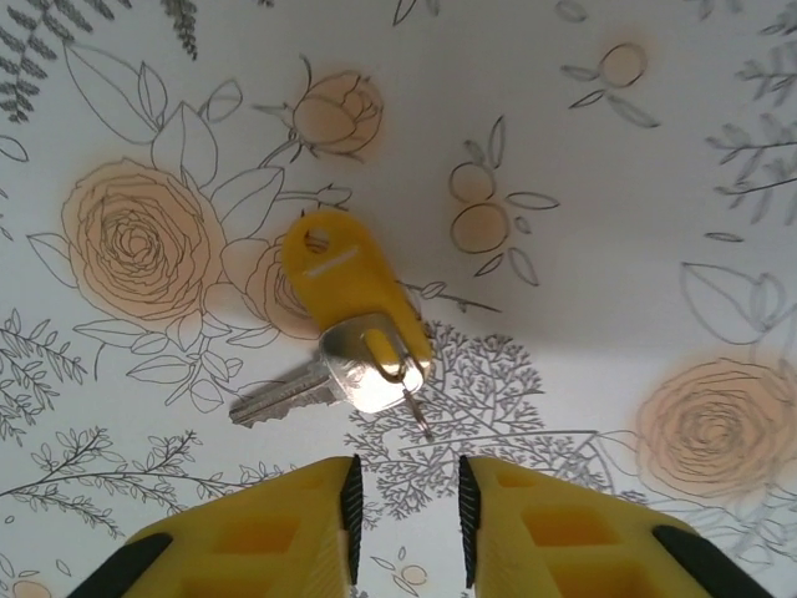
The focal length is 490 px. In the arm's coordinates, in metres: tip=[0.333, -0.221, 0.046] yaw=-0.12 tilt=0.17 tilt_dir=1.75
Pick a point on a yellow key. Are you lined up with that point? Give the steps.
Yellow key: pixel (354, 305)
Spot straight below the gripper: (416, 402)
Gap right in the picture ≈ -0.014 m
Gap up in the picture ≈ 0.026 m
Picture right, in the arm's axes = (cos(yaw), sin(yaw)) = (cos(-0.12), sin(-0.12)) = (0.993, -0.120)
Picture up, in the arm's axes = (-sin(yaw), cos(yaw)) = (0.120, 0.993)
Move = gap right × picture right + gap up × picture up = -0.014 × (0.993, -0.120) + 0.026 × (0.120, 0.993) = (-0.011, 0.027) m
Goal = tip + move = (0.333, -0.221) + (-0.011, 0.027) = (0.322, -0.194) m
Distance to move = √((-0.011)² + 0.027²) = 0.029 m
Lined up (within 0.02 m)? 0.029 ≥ 0.02, so no
